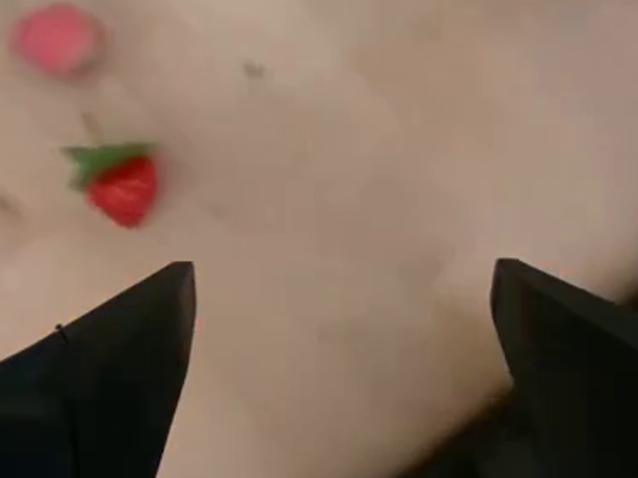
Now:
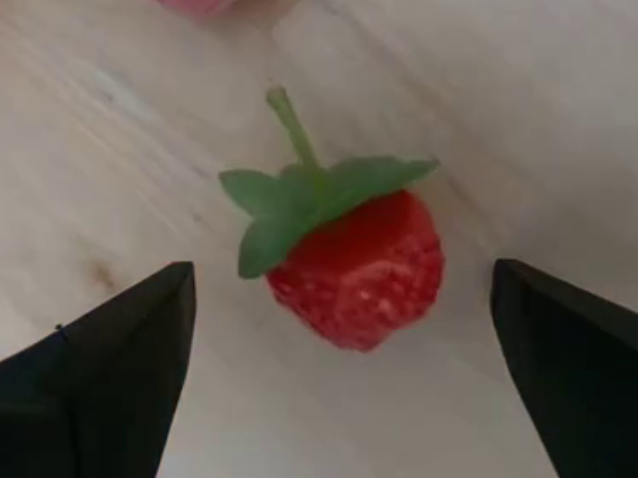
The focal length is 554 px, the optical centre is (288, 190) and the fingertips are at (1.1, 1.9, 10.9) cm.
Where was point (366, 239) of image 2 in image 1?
[126, 174]
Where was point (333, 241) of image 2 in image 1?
[112, 173]
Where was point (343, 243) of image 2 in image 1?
[116, 174]
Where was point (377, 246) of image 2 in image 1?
[130, 176]
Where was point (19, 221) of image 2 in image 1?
out of view
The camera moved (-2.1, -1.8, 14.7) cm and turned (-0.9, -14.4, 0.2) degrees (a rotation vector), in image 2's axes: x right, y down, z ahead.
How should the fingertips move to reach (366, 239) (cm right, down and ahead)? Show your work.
Match in image 1: (126, 174)
Lens distortion: small
With the camera's turn undone = (126, 174) rotated by (0.9, 14.4, -0.2) degrees = (270, 166)
Shift in x = 270 - 366 = -96 px
Pixels from centre = 270 - 288 = -18 px
Depth = (focal length * move right - pixels from centre * move ahead) / shift = (554 * (-2.1) - (-18) * 14.7) / (-96) = (-1163.4 - (-264.6)) / (-96) = -898.8 / (-96) = 9.4 cm
Right of the camera = (x - centre x) * depth / focal length = (366 - 288) * 9.4 / 554 = 1.3 cm
Down from the camera = (y - centre y) * depth / focal length = (239 - 190) * 9.4 / 554 = 0.8 cm
From the fingertips = (right, down, depth) - fingertips = (1.3, 0.8, 9.4) - (1.1, 1.9, 10.9) = (0.2, -1.1, -1.5) cm
Is that point where the fingertips would close? maybe
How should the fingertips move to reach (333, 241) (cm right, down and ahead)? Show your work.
Match in image 1: (112, 173)
Lens distortion: small
With the camera's turn undone = (112, 173) rotated by (0.9, 14.4, -0.2) degrees = (257, 166)
Shift in x = 257 - 333 = -76 px
Pixels from centre = 257 - 288 = -31 px
Depth = (focal length * move right - pixels from centre * move ahead) / shift = (554 * (-2.1) - (-31) * 14.7) / (-76) = (-1163.4 - (-455.7)) / (-76) = -707.7 / (-76) = 9.3 cm
Right of the camera = (x - centre x) * depth / focal length = (333 - 288) * 9.3 / 554 = 0.8 cm
Down from the camera = (y - centre y) * depth / focal length = (241 - 190) * 9.3 / 554 = 0.9 cm
From the fingertips = (right, down, depth) - fingertips = (0.8, 0.9, 9.3) - (1.1, 1.9, 10.9) = (-0.3, -1.0, -1.6) cm
Is that point where the fingertips would close? maybe
